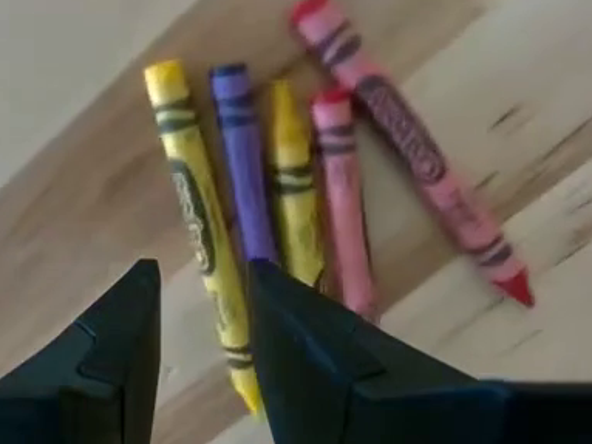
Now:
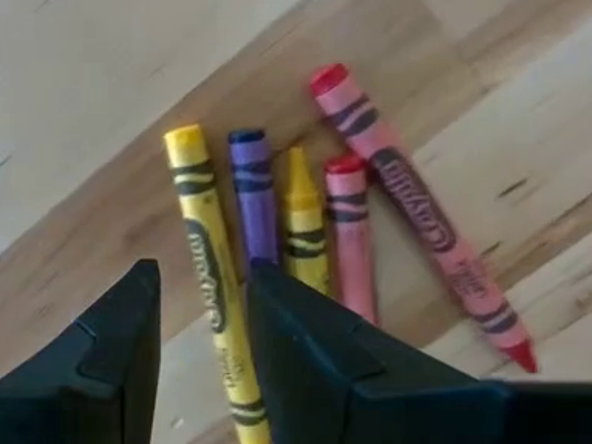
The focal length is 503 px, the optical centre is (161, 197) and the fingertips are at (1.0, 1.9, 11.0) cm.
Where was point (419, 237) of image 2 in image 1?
[409, 168]
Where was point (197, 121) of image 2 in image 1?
[176, 56]
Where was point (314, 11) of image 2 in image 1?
out of view
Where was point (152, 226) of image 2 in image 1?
[136, 169]
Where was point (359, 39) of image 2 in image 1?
out of view
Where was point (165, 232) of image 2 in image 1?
[149, 175]
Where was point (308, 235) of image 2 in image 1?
[295, 170]
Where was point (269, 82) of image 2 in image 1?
[249, 13]
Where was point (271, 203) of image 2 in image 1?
[255, 138]
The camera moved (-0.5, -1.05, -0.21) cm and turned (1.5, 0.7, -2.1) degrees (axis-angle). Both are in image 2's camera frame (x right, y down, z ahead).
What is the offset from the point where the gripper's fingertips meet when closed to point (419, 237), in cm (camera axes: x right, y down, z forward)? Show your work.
Match in image 1: (409, 168)
Lens distortion: small
Without the rotation = (409, 168) rotated by (-1.5, -0.7, 2.1) degrees = (402, 190)
Shift in y = 190 − 237 = -47 px
Pixels from centre = 190 − 197 = -7 px
Depth = (focal length × move down − pixels from centre × move ahead) / shift = (503 × (-1.05) − (-7) × (-0.21)) / (-47) = (-528.15 − 1.47) / (-47) = -529.62 / (-47) = 11.3 cm
Right of the camera = (x − centre x) × depth / focal length = (419 − 161) × 11.3 / 503 = 5.8 cm
Down from the camera = (y − centre y) × depth / focal length = (237 − 197) × 11.3 / 503 = 0.9 cm
From the fingertips = (right, down, depth) − fingertips = (5.8, 0.9, 11.3) − (1.0, 1.9, 11.0) = (4.8, -1.0, 0.3) cm
Would closing now pinch that exact spot? maybe
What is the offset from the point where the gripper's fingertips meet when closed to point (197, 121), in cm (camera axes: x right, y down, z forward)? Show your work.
Match in image 1: (176, 56)
Lens distortion: small
Without the rotation = (176, 56) rotated by (-1.5, -0.7, 2.1) degrees = (175, 71)
Shift in y = 71 − 121 = -50 px
Pixels from centre = 71 − 197 = -126 px
Depth = (focal length × move down − pixels from centre × move ahead) / shift = (503 × (-1.05) − (-126) × (-0.21)) / (-50) = (-528.15 − 26.46) / (-50) = -554.61 / (-50) = 11.1 cm
Right of the camera = (x − centre x) × depth / focal length = (197 − 161) × 11.1 / 503 = 0.8 cm
Down from the camera = (y − centre y) × depth / focal length = (121 − 197) × 11.1 / 503 = -1.7 cm
From the fingertips = (right, down, depth) − fingertips = (0.8, -1.7, 11.1) − (1.0, 1.9, 11.0) = (-0.2, -3.6, 0.1) cm
Would closing now pinch that exact spot? no
